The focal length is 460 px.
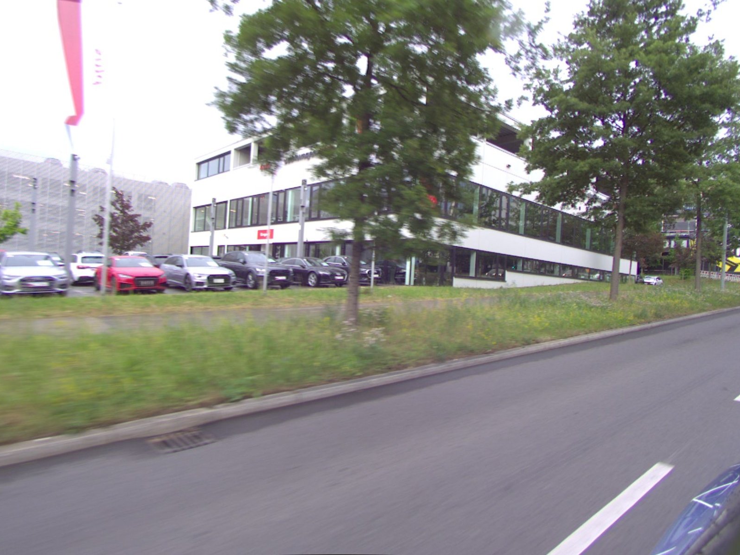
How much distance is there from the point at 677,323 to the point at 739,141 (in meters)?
16.5

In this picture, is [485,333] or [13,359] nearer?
[13,359]

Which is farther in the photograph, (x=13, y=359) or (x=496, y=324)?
(x=496, y=324)

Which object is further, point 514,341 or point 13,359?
point 514,341

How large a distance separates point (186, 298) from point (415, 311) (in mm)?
7043

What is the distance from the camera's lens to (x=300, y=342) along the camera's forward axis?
721 centimetres

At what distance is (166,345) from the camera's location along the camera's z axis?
20.8ft

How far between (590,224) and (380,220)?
13.4 m

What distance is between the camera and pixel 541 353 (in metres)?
8.93

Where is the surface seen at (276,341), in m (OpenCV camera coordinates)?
(-1.42, 0.93, 6.89)

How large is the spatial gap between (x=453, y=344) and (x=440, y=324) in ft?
5.22

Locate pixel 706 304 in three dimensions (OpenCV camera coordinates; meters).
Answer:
(13.86, 1.07, 20.01)

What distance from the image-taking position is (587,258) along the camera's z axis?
41.1 m

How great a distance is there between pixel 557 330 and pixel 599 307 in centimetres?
489

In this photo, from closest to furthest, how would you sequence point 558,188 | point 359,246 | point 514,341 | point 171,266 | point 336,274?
point 359,246 → point 514,341 → point 558,188 → point 171,266 → point 336,274

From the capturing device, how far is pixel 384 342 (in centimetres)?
789

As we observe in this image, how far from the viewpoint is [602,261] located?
143 feet

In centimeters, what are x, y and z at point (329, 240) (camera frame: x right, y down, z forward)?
(-71, -62, 796)

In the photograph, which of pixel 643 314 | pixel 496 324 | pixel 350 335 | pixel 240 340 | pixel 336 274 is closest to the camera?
pixel 240 340

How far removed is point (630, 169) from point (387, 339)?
12579 mm

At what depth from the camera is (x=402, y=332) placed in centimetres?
866

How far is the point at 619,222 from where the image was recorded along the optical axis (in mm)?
17440

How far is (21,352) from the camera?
5.35 m
